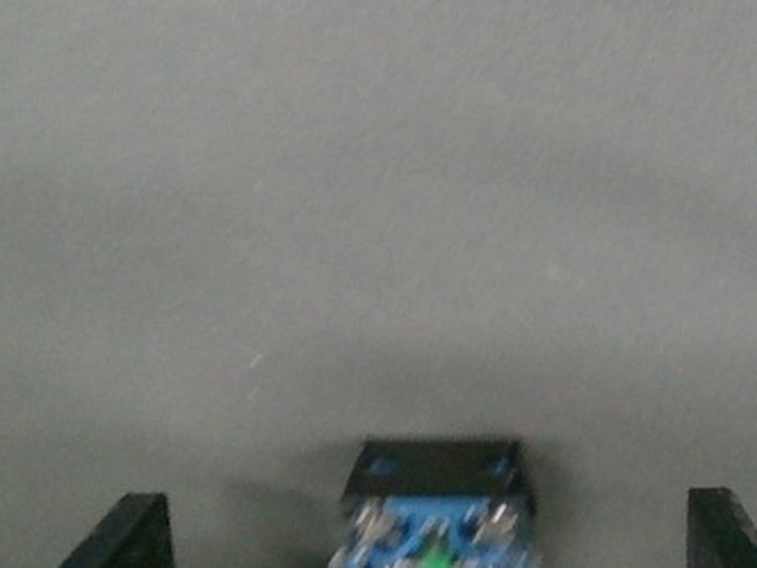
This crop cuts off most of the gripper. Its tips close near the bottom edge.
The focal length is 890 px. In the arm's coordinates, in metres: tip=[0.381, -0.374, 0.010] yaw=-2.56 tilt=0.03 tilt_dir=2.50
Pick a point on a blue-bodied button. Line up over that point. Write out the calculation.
Blue-bodied button: at (432, 557)
Going straight down, the gripper lands at: (432, 549)
Gap right in the picture ≈ 0.001 m
Gap up in the picture ≈ 0.004 m
Picture right, in the arm's axes = (cos(yaw), sin(yaw)) = (cos(-2.56), sin(-2.56)) = (-0.836, -0.549)
Picture up, in the arm's axes = (-sin(yaw), cos(yaw)) = (0.549, -0.836)
Move = gap right · picture right + gap up · picture up = 0.001 · (-0.836, -0.549) + 0.004 · (0.549, -0.836) = (0.001, -0.004) m
Goal = tip + move = (0.381, -0.374) + (0.001, -0.004) = (0.382, -0.378) m
Distance to move = √(0.001² + (-0.004)²) = 0.004 m
Lined up before moving (within 0.02 m)? 0.004 < 0.02, so yes
